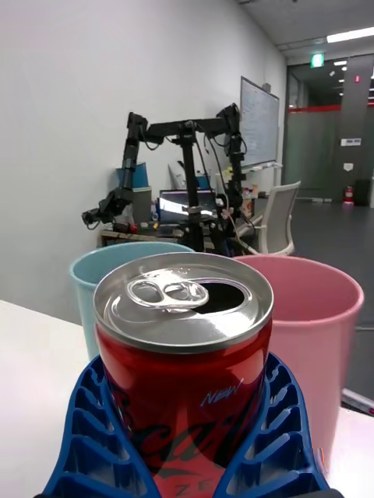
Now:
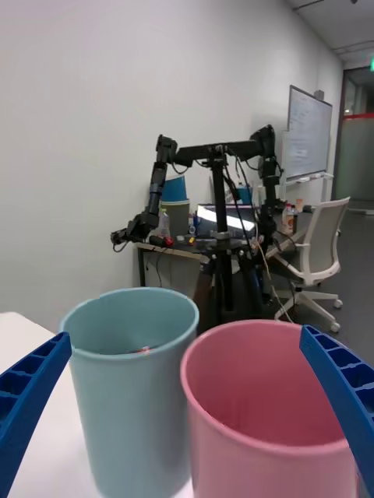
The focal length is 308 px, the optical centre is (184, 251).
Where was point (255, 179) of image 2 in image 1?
[212, 167]
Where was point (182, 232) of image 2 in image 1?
[145, 219]
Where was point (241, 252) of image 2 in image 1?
[213, 225]
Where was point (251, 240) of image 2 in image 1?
[222, 212]
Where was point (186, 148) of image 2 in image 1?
[157, 124]
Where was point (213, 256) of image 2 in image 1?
[187, 229]
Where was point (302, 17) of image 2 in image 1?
[248, 12]
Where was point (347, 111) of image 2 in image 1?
[291, 105]
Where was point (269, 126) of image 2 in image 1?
[234, 105]
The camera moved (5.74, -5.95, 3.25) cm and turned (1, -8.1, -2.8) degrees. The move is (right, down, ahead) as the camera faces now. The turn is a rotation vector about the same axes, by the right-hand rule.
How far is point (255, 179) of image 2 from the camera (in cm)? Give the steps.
In image 1: (212, 167)
Lens distortion: small
With the camera's turn undone = (212, 167) rotated by (-1, 8.1, 2.8) degrees = (261, 173)
Parallax in x = 261 - 255 = 6 px, too small to triangulate
Estimated depth ≈ 314.5 cm
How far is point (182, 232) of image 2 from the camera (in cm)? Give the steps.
In image 1: (145, 219)
Lens distortion: small
With the camera's turn undone = (145, 219) rotated by (-1, 8.1, 2.8) degrees = (190, 224)
Parallax in x = 190 - 182 = 8 px, too small to triangulate
Estimated depth ≈ 200.1 cm
